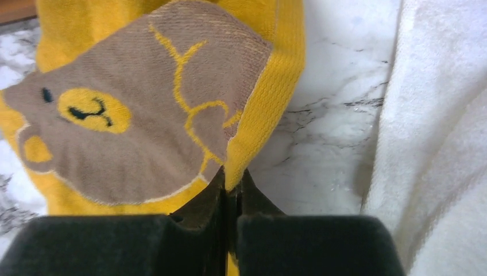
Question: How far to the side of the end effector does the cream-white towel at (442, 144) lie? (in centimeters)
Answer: right by 9.8 centimeters

